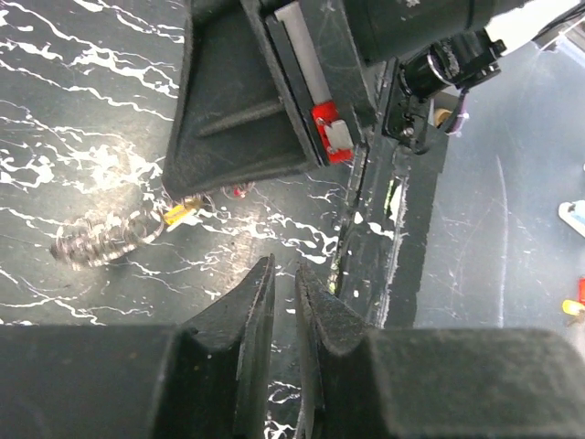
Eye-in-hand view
Between the point at [395, 14] and the point at [83, 108], the one more in the foreground is the point at [395, 14].
Of the point at [430, 68] and the point at [55, 318], the one farther from the camera is the point at [430, 68].
The point at [534, 121] appears at a camera distance of sixty-three centimetres.
In camera coordinates, the point at [452, 55] has a depth of forty-one centimetres.
From where the picture was taken, the point at [309, 27] is about ten centimetres away.
Between the point at [452, 55] and the point at [395, 14], the distance is thirty-seven centimetres.
Taking depth into account, the point at [83, 108] and the point at [309, 27] are thirty-three centimetres apart.
